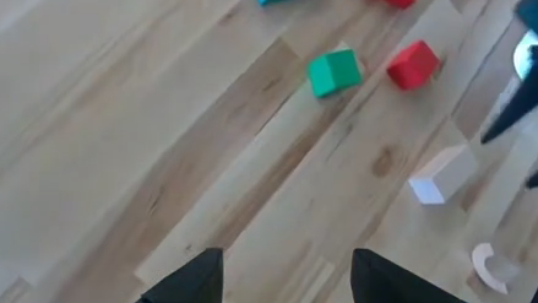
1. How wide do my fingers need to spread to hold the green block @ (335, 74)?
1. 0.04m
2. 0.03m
1
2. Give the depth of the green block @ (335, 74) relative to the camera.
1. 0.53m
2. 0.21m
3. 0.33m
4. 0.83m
3
